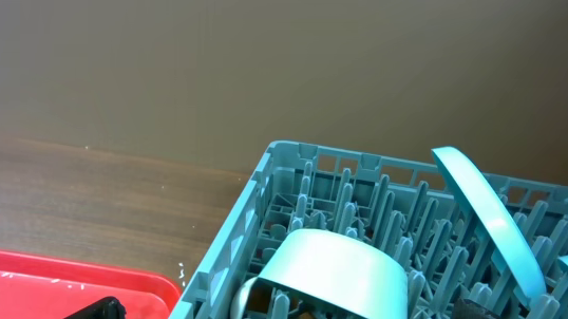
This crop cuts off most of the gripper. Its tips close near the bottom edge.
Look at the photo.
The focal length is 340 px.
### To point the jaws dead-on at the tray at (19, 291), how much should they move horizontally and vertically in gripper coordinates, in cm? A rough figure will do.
Left 25cm, down 15cm

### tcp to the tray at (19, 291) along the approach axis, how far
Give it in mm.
175mm

